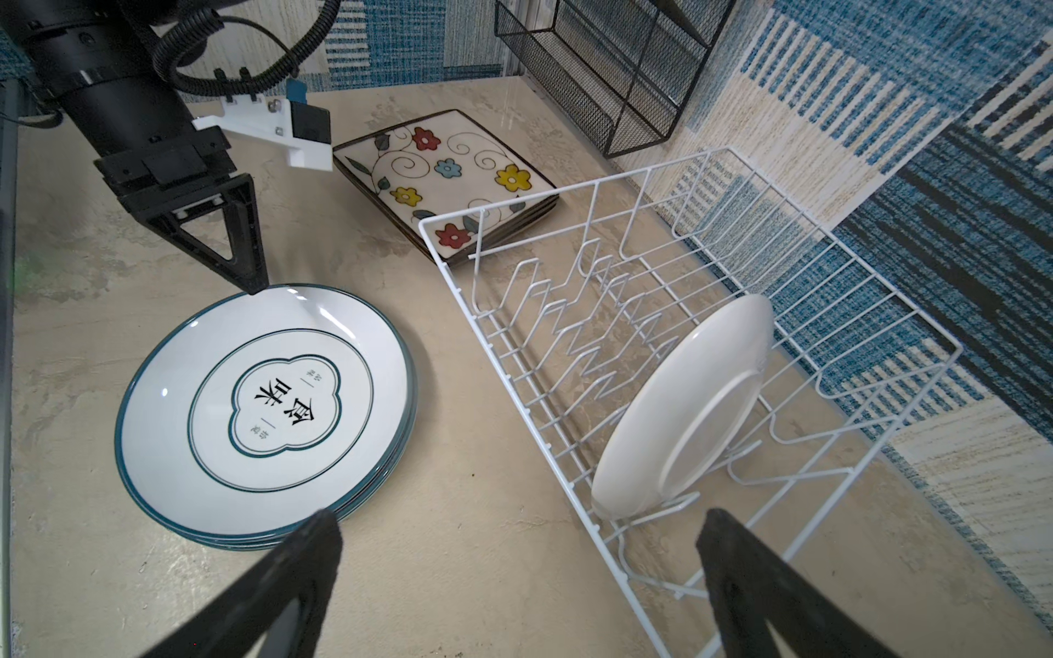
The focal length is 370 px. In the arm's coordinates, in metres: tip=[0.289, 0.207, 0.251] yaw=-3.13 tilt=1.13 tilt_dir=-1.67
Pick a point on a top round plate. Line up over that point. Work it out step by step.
Top round plate: pixel (268, 407)
Where the gripper would land: (452, 596)
Gap right in the image ≈ -0.173 m
Gap up in the image ≈ 0.121 m
Image right, in the arm's axes = (cos(yaw), sin(yaw)) = (cos(-3.13), sin(-3.13)) = (-1.000, -0.012)
Image up, in the arm's axes = (-sin(yaw), cos(yaw)) = (0.012, -1.000)
Move = gap right × image right + gap up × image up = -0.173 × (-1.000, -0.012) + 0.121 × (0.012, -1.000) = (0.174, -0.119) m
New position = tip + move = (0.289, 0.207) + (0.174, -0.119) = (0.463, 0.088) m
Length of the move = √(0.174² + (-0.119)²) = 0.211 m
Lined up to begin with (within 0.02 m)? 0.211 ≥ 0.02, so no
